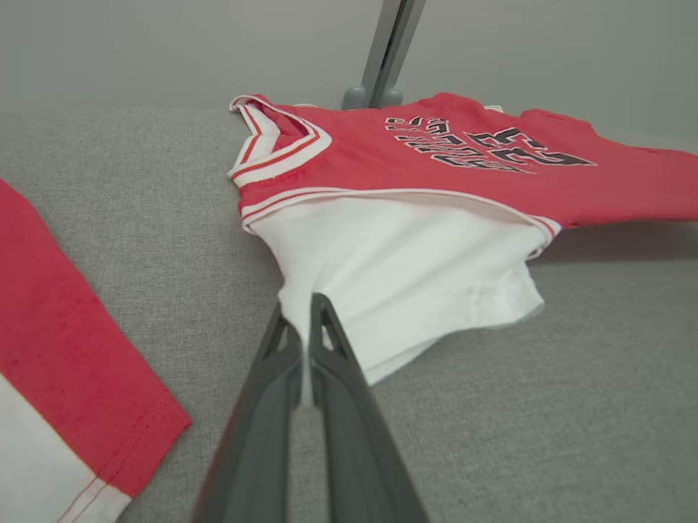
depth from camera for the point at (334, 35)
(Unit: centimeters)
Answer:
57.4 cm
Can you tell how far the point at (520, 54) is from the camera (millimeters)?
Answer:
685 mm
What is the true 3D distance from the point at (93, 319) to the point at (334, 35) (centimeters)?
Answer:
57.6 cm
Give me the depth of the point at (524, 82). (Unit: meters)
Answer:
0.736 m
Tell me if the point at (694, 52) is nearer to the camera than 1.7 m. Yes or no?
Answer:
yes
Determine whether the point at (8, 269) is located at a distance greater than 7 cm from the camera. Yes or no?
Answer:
yes
